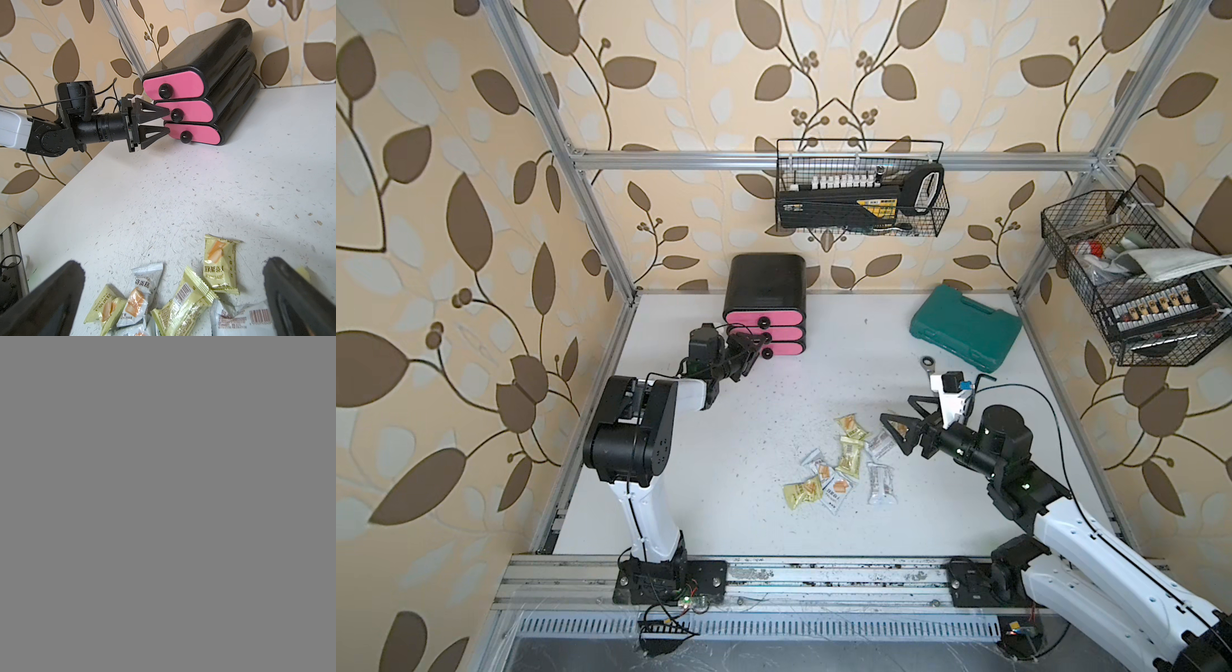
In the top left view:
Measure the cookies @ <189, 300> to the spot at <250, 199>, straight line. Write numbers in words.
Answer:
One hundred seventy-five millimetres.
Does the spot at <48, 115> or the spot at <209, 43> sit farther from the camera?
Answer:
The spot at <48, 115>.
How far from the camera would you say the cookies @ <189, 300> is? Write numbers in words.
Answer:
Two hundred forty-one millimetres.
